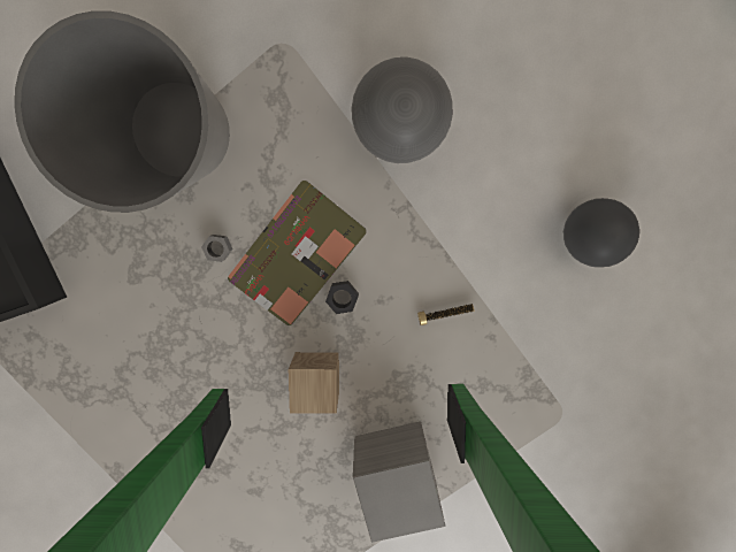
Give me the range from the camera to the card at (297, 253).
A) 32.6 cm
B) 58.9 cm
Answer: A
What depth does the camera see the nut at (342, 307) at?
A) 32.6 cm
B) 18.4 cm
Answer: A
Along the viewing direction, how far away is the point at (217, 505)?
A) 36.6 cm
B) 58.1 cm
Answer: A
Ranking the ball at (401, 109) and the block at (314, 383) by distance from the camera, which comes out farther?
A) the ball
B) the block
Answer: B
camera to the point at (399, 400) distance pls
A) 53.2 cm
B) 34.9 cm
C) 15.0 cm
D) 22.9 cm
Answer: B
